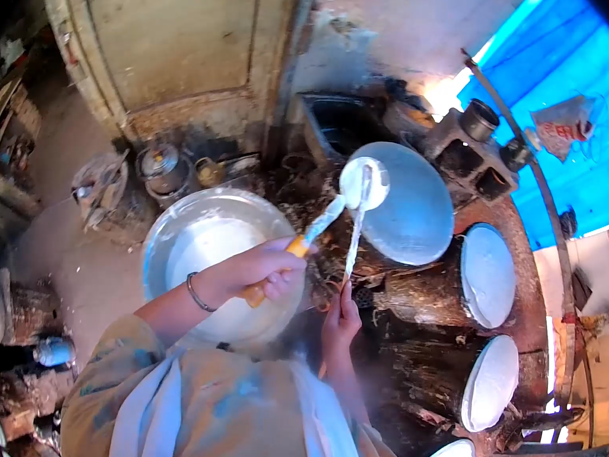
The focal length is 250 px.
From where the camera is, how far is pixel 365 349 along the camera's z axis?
122.8 cm

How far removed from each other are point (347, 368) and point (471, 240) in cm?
58.3

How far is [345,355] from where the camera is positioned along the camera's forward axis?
391mm

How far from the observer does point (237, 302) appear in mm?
779

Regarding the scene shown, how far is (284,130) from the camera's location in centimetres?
125.6

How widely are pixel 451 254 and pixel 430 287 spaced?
0.16 meters

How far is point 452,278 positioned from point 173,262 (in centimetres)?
91.8

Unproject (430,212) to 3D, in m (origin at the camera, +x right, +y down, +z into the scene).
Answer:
(0.353, -0.049, 0.619)

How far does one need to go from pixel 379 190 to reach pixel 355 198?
0.06 m

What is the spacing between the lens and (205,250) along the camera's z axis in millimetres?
784

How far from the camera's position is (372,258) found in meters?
0.62

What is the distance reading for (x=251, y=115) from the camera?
108.9 cm

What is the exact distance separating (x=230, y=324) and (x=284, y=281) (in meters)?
0.55

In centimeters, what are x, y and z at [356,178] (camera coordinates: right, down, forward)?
(9.3, -9.2, 42.9)

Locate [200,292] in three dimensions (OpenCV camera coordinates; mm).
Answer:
(-137, 83, 292)

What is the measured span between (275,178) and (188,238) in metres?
0.71

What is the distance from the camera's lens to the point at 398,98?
3.211 feet

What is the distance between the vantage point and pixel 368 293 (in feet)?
3.58
